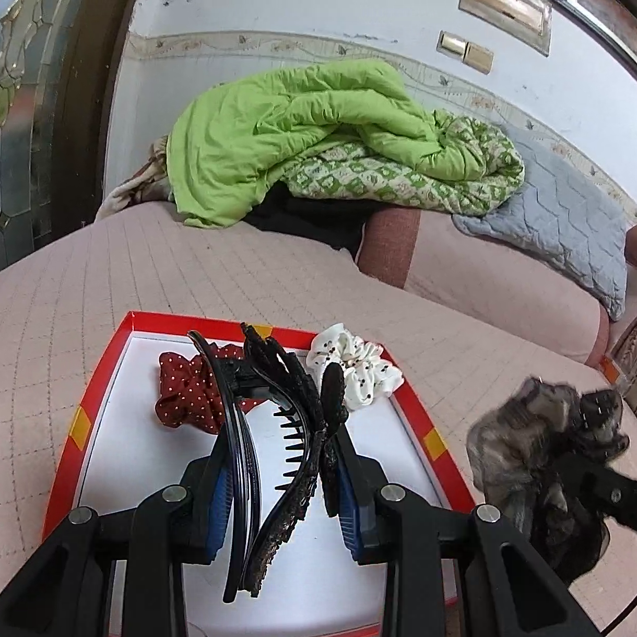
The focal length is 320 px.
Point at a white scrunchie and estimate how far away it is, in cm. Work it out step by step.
Location: (355, 374)
Edges: (318, 334), (381, 397)
Span in the image = sqrt((381 - 318)^2 + (397 - 334)^2) = 89 px
Actual span ≈ 8.1 cm
Depth = focal length * actual span / span in the image = 320 * 8.1 / 89 = 29.1 cm
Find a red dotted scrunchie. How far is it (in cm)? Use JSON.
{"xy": [185, 389], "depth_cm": 20.9}
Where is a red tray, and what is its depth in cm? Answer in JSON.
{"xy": [81, 423], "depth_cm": 17.2}
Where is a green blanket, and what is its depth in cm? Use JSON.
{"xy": [287, 126], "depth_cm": 56.0}
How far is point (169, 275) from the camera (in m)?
0.416
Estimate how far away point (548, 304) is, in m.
0.581
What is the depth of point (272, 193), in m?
0.638
